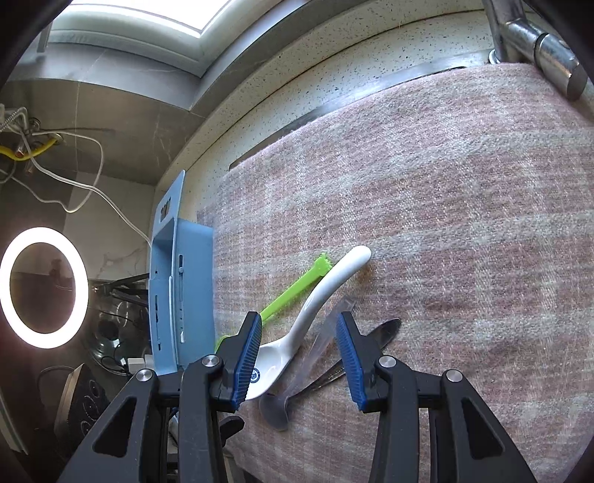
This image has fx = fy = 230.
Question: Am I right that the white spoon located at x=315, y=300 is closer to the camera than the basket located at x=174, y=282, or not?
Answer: yes

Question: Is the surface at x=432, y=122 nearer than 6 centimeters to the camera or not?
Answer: no

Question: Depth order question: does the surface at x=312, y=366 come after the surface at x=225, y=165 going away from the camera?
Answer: no

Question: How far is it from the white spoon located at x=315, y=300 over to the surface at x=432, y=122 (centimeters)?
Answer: 13.3

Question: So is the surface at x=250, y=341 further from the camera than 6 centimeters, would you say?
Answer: yes

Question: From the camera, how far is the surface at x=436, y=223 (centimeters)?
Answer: 10.5

